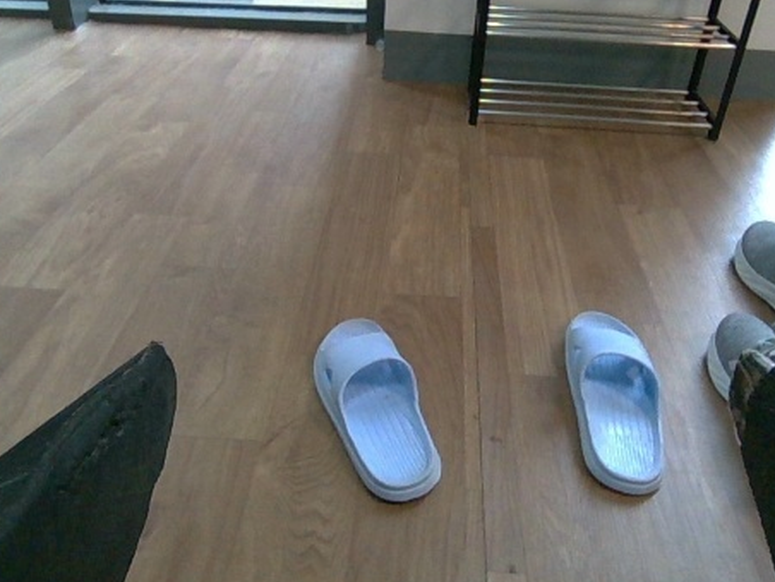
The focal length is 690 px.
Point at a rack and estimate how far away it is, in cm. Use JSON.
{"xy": [506, 98], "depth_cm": 148.0}
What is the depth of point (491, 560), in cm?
60.0
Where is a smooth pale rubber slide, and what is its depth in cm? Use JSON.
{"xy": [364, 378], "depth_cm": 75.9}
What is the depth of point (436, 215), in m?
1.076
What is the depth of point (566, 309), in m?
0.883
